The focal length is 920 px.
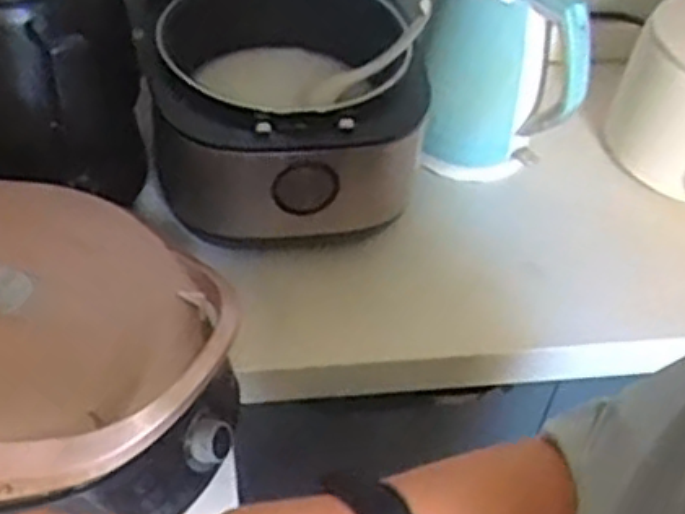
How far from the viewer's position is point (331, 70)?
968 millimetres

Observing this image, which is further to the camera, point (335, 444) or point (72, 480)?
point (335, 444)

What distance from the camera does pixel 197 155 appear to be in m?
0.796

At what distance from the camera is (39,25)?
76.5 cm

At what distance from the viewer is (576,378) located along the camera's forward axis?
2.911ft

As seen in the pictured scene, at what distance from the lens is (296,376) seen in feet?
2.713

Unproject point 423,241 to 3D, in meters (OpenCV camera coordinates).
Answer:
(0.081, -0.015, 0.929)

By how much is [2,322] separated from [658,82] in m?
0.602

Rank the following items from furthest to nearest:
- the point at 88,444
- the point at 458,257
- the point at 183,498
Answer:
the point at 458,257
the point at 183,498
the point at 88,444

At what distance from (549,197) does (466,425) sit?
265mm

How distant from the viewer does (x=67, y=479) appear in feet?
2.002

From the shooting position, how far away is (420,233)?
3.027ft

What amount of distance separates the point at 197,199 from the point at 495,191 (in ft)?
1.105

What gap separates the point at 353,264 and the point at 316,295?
0.159 ft

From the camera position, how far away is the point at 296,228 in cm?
85.1

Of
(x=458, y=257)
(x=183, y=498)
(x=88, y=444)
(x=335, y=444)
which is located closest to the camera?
(x=88, y=444)

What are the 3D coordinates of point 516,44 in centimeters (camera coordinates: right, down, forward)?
(16.2, -19.7, 88.0)

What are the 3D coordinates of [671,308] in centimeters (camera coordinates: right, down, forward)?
(36.3, 5.7, 103.4)

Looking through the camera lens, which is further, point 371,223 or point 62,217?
point 371,223

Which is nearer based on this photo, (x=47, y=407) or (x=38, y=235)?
(x=47, y=407)

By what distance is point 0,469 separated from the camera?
0.601 metres

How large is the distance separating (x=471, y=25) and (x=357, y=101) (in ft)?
0.517

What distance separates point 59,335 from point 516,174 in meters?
0.529
